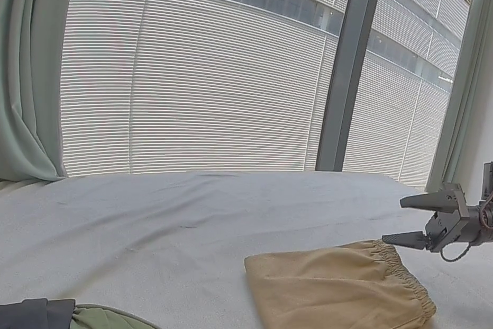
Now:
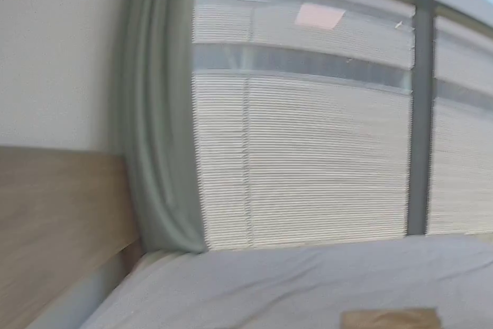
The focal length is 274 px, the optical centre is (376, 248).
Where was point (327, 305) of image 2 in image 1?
[223, 250]
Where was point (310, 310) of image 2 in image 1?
[197, 257]
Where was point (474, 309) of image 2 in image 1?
[424, 257]
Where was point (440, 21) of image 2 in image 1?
out of view
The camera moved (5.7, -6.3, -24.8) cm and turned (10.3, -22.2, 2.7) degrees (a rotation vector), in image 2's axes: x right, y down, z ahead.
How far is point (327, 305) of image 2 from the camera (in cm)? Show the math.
In image 1: (223, 250)
Lens distortion: too large to triangulate
Estimated depth: about 78.6 cm
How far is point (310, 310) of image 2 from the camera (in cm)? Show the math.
In image 1: (197, 257)
Lens distortion: too large to triangulate
Estimated depth: about 74.9 cm
